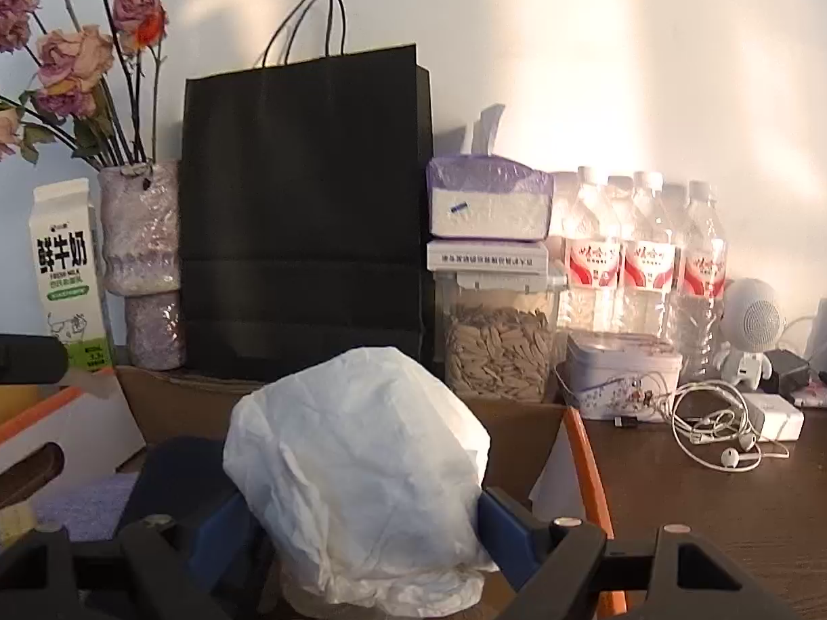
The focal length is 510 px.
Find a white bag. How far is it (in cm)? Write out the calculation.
Location: (356, 458)
Edges: (278, 550), (481, 426)
Size in pixels = √((481 − 278)² + (550 − 426)²) = 238 px
Actual size ≈ 6.4 cm
Depth = focal length × actual size ÷ size in pixels = 510 × 6.4 ÷ 238 = 13.7 cm
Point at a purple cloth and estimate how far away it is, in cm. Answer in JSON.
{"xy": [93, 507], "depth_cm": 21.9}
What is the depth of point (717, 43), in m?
0.37
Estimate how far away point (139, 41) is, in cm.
31.7
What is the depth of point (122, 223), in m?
0.49
